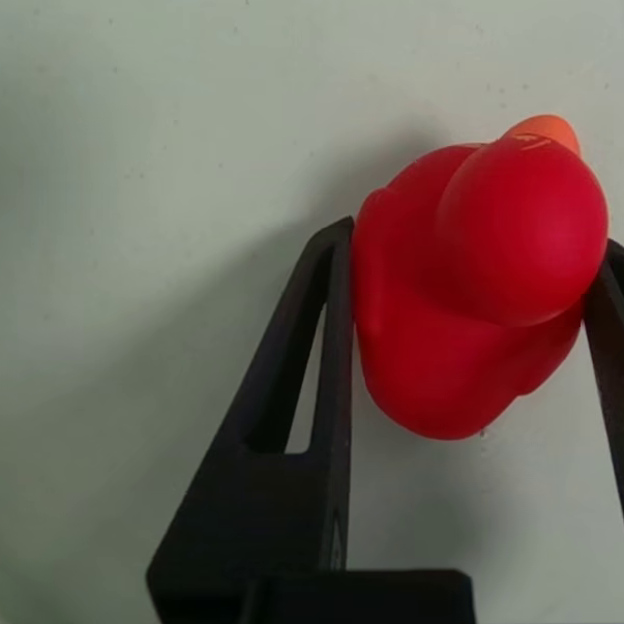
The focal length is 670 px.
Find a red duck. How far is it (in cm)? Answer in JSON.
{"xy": [478, 279], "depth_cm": 10.6}
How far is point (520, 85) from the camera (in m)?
0.132
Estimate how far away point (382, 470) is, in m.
0.135
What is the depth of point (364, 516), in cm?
13.5
